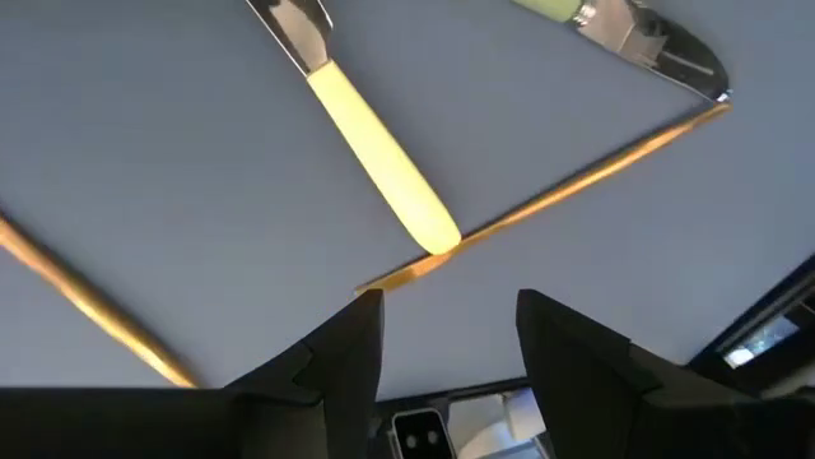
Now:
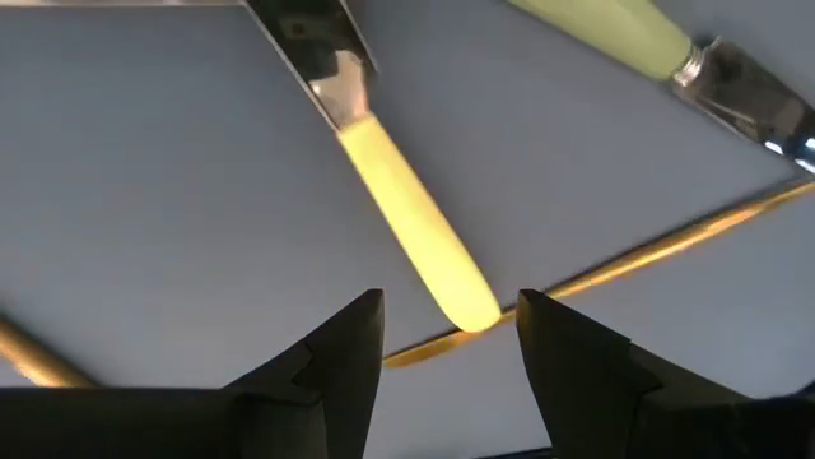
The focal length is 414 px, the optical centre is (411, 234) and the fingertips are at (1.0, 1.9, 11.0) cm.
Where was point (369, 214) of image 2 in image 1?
[339, 148]
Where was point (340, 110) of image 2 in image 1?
[306, 57]
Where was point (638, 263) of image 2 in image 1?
[578, 186]
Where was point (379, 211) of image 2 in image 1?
[348, 146]
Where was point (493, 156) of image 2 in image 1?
[438, 94]
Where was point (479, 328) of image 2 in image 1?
[446, 250]
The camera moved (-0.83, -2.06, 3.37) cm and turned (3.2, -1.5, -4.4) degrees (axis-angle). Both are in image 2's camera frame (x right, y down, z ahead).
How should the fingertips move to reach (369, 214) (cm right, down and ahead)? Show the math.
In image 1: (339, 148)
Lens distortion: small
Without the rotation = (339, 148) rotated by (-3.2, 1.5, 4.4) degrees = (357, 167)
Shift in y = 167 − 214 = -47 px
Pixels from centre = 167 − 234 = -67 px
Depth = (focal length × move down − pixels from centre × move ahead) / shift = (414 × (-2.06) − (-67) × 3.37) / (-47) = (-852.84 − (-225.79)) / (-47) = -627.05 / (-47) = 13.3 cm
Right of the camera = (x − centre x) × depth / focal length = (369 − 411) × 13.3 / 414 = -1.3 cm
Down from the camera = (y − centre y) × depth / focal length = (214 − 234) × 13.3 / 414 = -0.6 cm
Offset = (right, down, depth) − fingertips = (-1.3, -0.6, 13.3) − (1.0, 1.9, 11.0) = (-2.3, -2.5, 2.3) cm
Between the fingers? no
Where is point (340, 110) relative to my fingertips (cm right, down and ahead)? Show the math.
In image 1: (306, 57)
Lens distortion: small
Without the rotation = (306, 57) rotated by (-3.2, 1.5, 4.4) degrees = (332, 78)
Shift in y = 78 − 110 = -32 px
Pixels from centre = 78 − 234 = -156 px
Depth = (focal length × move down − pixels from centre × move ahead) / shift = (414 × (-2.06) − (-156) × 3.37) / (-32) = (-852.84 − (-525.72)) / (-32) = -327.12 / (-32) = 10.2 cm
Right of the camera = (x − centre x) × depth / focal length = (340 − 411) × 10.2 / 414 = -1.7 cm
Down from the camera = (y − centre y) × depth / focal length = (110 − 234) × 10.2 / 414 = -3.1 cm
Offset = (right, down, depth) − fingertips = (-1.7, -3.1, 10.2) − (1.0, 1.9, 11.0) = (-2.7, -5.0, -0.8) cm
Between the fingers? no
